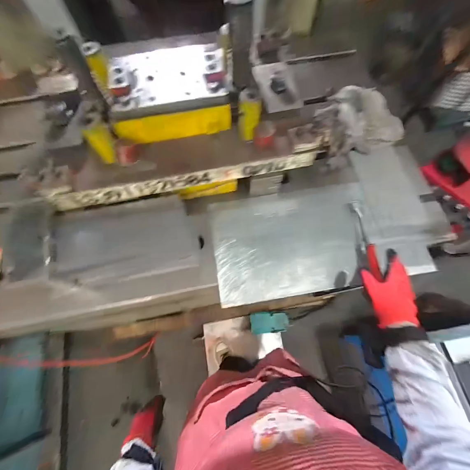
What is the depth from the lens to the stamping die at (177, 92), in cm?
52.3
